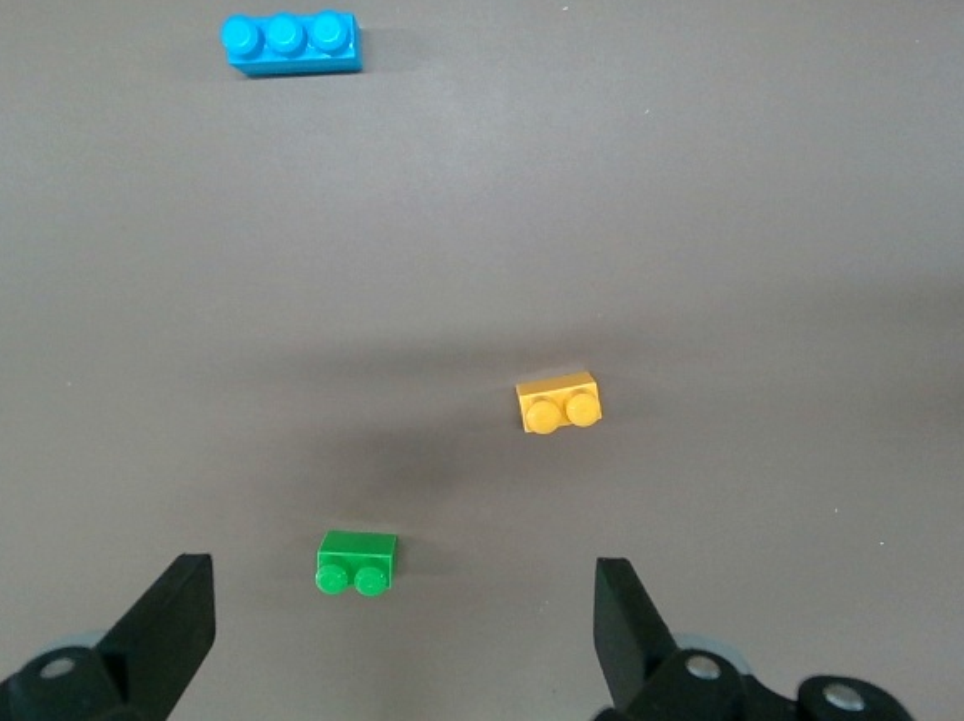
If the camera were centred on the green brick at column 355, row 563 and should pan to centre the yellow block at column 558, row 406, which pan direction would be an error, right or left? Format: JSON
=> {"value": "left"}
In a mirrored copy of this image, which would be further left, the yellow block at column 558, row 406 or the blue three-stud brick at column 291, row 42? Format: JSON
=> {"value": "the yellow block"}
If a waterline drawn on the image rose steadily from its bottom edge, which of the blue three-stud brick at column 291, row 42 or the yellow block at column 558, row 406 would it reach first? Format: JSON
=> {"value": "the yellow block"}
